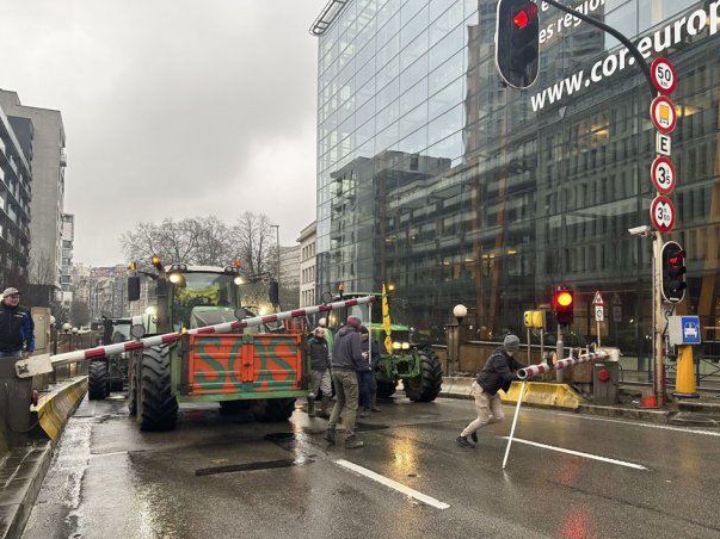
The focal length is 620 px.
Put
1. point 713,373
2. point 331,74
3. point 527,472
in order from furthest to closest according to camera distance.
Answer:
point 331,74, point 713,373, point 527,472

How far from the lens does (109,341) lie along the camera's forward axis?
1766cm

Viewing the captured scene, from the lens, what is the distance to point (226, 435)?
9.92 metres

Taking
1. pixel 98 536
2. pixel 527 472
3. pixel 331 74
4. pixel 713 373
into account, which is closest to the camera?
pixel 98 536

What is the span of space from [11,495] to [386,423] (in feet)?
21.5

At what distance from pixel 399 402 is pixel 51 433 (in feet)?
26.6

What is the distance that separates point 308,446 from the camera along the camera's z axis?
890 centimetres

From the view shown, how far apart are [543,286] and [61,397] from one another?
73.7 ft

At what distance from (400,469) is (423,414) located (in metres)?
5.20

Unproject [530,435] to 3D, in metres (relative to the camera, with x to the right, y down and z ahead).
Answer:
(2.65, 2.58, 9.59)

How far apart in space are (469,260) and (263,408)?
25.6 meters

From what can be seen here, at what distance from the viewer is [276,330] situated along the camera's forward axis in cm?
1215

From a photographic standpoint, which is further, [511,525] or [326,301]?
[326,301]

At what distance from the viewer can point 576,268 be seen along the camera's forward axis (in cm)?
2772

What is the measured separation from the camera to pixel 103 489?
265 inches

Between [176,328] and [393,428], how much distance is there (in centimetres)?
441

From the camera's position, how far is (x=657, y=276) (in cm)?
1189

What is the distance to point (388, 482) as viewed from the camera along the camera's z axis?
673 cm

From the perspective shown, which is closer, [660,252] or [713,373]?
[660,252]

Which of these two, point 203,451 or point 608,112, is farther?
point 608,112

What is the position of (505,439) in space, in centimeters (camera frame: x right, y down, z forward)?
(218, 254, 925)

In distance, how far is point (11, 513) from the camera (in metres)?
5.12

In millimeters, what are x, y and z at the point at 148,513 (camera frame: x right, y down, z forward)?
(-1944, 2250, 5805)
